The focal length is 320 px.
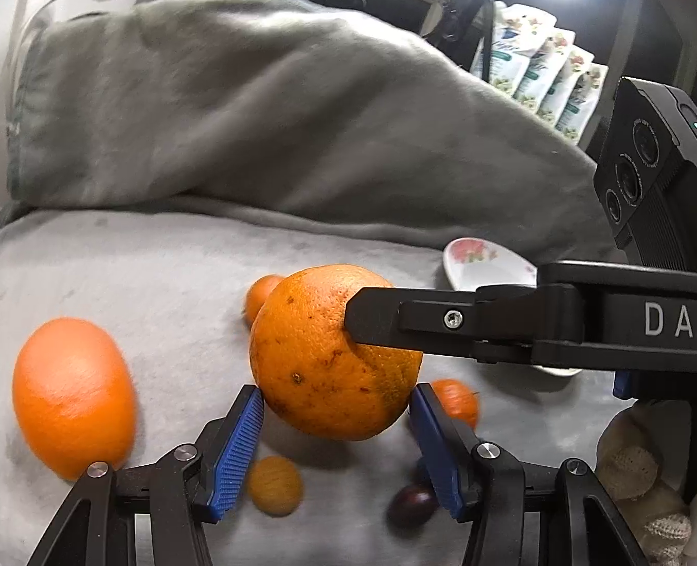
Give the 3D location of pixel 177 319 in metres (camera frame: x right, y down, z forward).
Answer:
(-0.106, 0.021, 0.174)

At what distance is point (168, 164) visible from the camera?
0.217 m

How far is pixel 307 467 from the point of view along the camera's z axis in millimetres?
134

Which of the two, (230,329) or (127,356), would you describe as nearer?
(127,356)

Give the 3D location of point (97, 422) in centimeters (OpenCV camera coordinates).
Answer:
(-9.4, 5.0, 8.1)

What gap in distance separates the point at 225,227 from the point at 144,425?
0.591 feet

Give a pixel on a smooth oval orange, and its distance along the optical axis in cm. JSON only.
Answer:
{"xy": [72, 395], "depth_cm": 7.8}

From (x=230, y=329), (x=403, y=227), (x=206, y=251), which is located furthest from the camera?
(x=403, y=227)

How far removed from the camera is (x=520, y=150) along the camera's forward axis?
28.6cm

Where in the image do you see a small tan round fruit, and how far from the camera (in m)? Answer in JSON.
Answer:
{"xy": [273, 486], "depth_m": 0.108}

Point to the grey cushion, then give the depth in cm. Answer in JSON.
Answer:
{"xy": [147, 285], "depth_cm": 18.5}

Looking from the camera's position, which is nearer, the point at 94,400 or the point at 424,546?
the point at 94,400

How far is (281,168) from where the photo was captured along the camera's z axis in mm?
268

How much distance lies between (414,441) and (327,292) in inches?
4.27

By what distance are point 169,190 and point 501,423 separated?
1.058 feet

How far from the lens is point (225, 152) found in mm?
230

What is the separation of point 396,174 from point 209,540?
302 millimetres

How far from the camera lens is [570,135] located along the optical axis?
1.482ft

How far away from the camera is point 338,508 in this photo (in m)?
0.121

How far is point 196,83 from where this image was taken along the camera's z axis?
0.614ft
